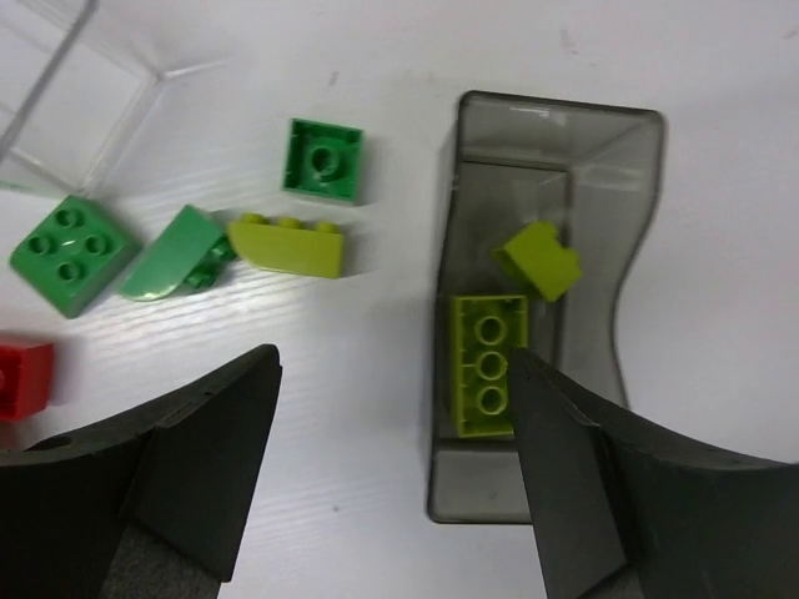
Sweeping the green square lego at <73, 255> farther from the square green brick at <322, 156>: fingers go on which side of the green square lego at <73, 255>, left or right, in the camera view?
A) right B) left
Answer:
A
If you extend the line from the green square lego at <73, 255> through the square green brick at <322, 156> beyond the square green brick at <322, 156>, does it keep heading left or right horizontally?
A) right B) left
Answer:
A
